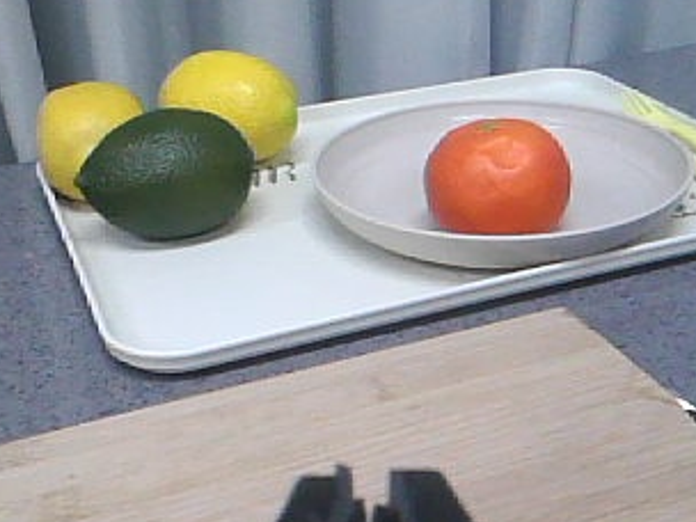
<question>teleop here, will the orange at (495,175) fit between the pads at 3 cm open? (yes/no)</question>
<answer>no</answer>
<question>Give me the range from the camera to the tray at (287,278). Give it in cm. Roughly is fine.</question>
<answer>54 cm</answer>
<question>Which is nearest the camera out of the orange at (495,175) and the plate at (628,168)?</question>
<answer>the orange</answer>
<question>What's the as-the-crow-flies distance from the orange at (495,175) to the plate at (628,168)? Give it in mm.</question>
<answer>136 mm</answer>
